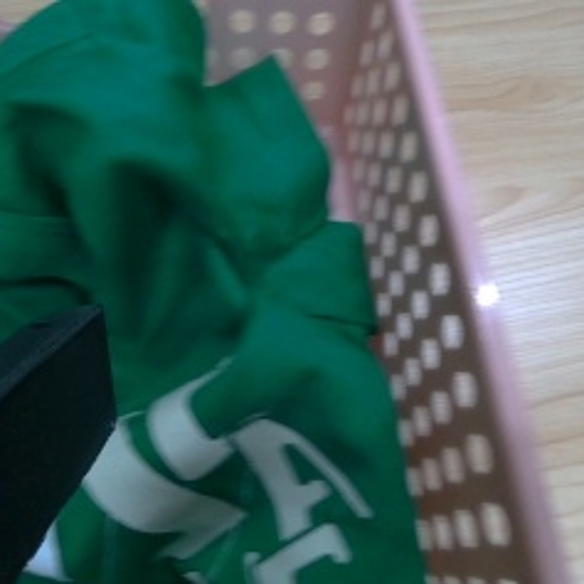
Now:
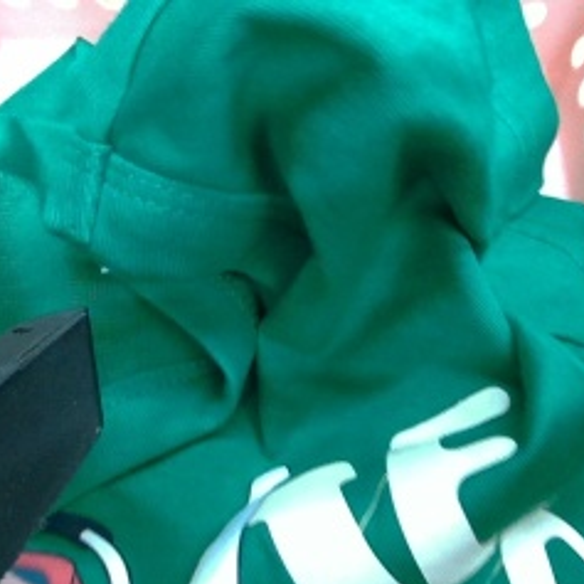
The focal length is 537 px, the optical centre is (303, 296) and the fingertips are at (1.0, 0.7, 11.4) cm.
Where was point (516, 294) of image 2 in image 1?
[299, 288]
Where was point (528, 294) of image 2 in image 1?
[307, 287]
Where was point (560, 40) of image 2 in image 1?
[337, 107]
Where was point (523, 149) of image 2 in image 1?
[296, 185]
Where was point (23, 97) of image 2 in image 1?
out of view
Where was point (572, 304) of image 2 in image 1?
[337, 293]
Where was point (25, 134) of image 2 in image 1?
out of view
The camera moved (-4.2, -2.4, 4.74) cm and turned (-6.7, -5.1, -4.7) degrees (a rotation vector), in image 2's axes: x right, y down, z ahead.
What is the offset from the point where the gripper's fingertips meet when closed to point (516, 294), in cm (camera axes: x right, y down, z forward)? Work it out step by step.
In image 1: (299, 288)
Lens distortion: small
Corrected for the turn = (299, 288) rotated by (6.7, 5.1, 4.7) degrees = (350, 226)
Parallax in x = 350 - 516 = -166 px
Pixels from centre = 350 - 303 = 47 px
Depth = (focal length × move right - pixels from centre × move ahead) / parallax = (537 × (-4.2) - 47 × 4.74) / (-166) = (-2255.4 - 222.78) / (-166) = -2478.18 / (-166) = 14.9 cm
Right of the camera = (x - centre x) × depth / focal length = (516 - 303) × 14.9 / 537 = 5.9 cm
Down from the camera = (y - centre y) × depth / focal length = (294 - 296) × 14.9 / 537 = -0.1 cm
From the fingertips = (right, down, depth) - fingertips = (5.9, -0.1, 14.9) - (1.0, 0.7, 11.4) = (4.9, -0.8, 3.5) cm
Between the fingers? no
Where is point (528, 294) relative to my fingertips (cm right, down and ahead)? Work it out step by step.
In image 1: (307, 287)
Lens distortion: small
Corrected for the turn = (307, 287) rotated by (6.7, 5.1, 4.7) degrees = (359, 226)
Parallax in x = 359 - 528 = -169 px
Pixels from centre = 359 - 303 = 56 px
Depth = (focal length × move right - pixels from centre × move ahead) / parallax = (537 × (-4.2) - 56 × 4.74) / (-169) = (-2255.4 - 265.44) / (-169) = -2520.84 / (-169) = 14.9 cm
Right of the camera = (x - centre x) × depth / focal length = (528 - 303) × 14.9 / 537 = 6.2 cm
Down from the camera = (y - centre y) × depth / focal length = (294 - 296) × 14.9 / 537 = -0.1 cm
From the fingertips = (right, down, depth) - fingertips = (6.2, -0.1, 14.9) - (1.0, 0.7, 11.4) = (5.2, -0.8, 3.5) cm
Between the fingers? no
